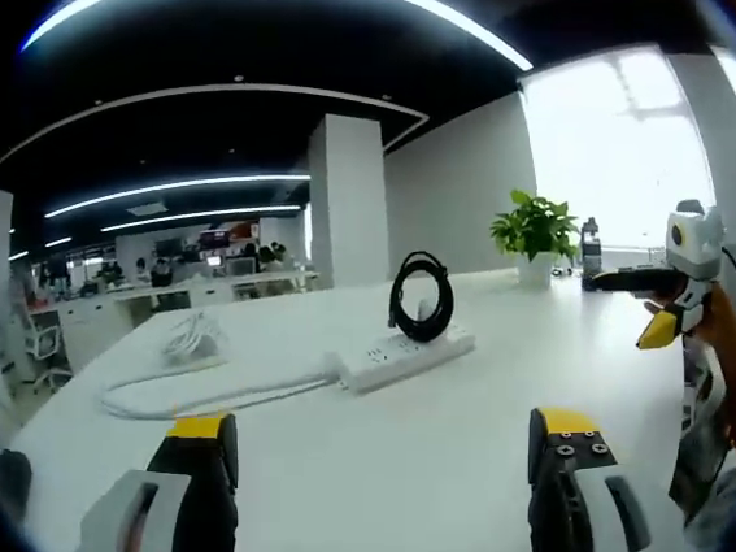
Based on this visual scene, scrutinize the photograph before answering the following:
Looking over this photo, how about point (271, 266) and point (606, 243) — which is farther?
point (271, 266)

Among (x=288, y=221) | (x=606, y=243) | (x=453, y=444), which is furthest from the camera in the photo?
(x=288, y=221)

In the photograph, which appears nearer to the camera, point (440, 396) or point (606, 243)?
point (440, 396)

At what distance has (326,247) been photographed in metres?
3.247

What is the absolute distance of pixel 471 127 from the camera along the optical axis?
8.728 feet

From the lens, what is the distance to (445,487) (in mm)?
126

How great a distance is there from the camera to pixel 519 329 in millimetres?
431

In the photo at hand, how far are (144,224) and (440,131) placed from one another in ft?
17.765

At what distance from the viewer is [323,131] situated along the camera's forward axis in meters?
3.079

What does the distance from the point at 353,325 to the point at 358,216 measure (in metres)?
2.832

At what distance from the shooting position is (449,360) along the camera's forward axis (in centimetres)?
33.7

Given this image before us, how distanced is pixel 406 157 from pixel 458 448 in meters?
4.071

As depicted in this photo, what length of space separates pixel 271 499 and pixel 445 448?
0.125 meters

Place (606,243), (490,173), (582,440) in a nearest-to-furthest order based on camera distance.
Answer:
1. (582,440)
2. (606,243)
3. (490,173)

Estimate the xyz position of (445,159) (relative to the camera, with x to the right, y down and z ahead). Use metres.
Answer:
(0.947, -1.450, 3.098)

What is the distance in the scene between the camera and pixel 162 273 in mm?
2325

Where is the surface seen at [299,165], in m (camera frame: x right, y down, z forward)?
(-1.205, -1.929, 4.449)

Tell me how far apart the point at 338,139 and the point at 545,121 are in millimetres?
2339

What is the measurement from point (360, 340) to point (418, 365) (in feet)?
0.521

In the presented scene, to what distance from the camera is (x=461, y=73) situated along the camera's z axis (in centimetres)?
219.8

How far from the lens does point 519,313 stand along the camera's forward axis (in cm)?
53.5

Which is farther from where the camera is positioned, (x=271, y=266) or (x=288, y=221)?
(x=288, y=221)

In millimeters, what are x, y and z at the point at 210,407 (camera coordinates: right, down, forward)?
(-169, 137, 236)
